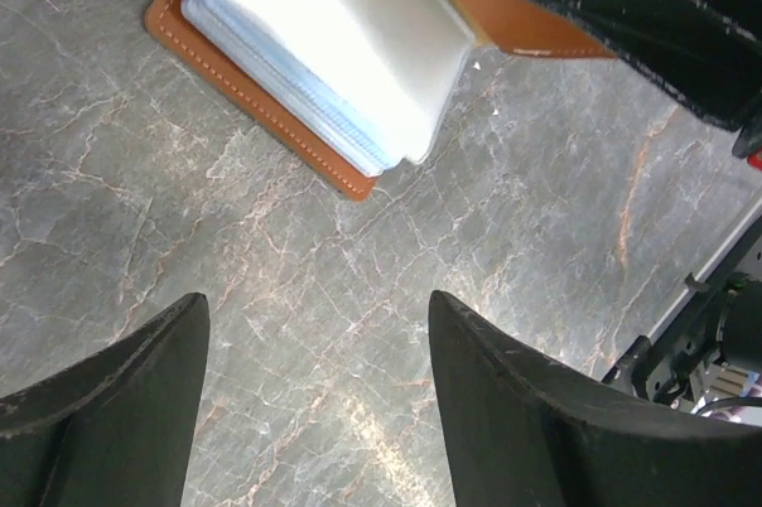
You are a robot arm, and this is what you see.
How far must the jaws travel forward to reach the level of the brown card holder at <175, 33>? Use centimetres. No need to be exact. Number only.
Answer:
8
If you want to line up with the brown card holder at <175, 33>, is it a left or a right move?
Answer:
left
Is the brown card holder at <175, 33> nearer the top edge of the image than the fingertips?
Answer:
yes
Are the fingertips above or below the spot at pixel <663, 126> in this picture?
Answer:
below
